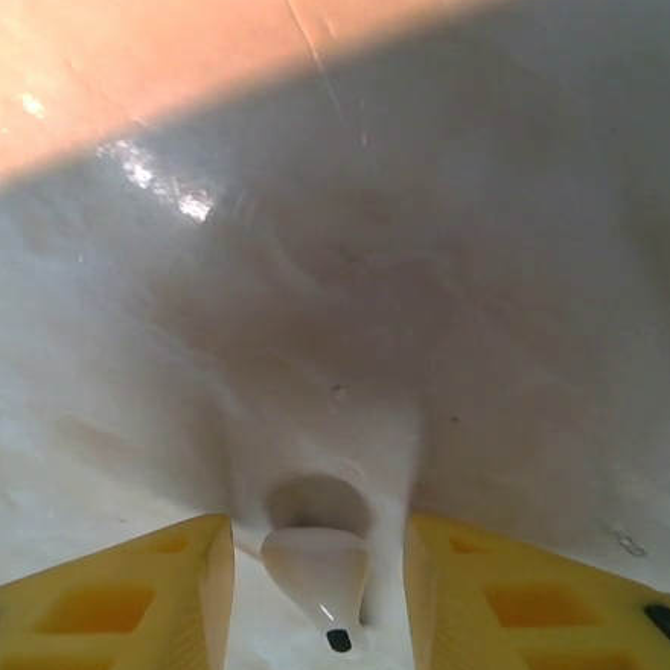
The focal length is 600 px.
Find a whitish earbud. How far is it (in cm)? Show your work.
Pixel: (320, 565)
Opposite edges: (296, 604), (364, 544)
Size in pixels = sqrt((364 - 296)^2 + (604 - 544)^2) = 91 px
Actual size: about 1.5 cm
Distance from the camera = focal length * actual size / size in pixels = 600 * 1.5 / 91 = 9.9 cm
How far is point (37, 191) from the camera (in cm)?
7.5
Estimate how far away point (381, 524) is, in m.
0.095
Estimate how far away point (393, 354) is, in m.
0.079
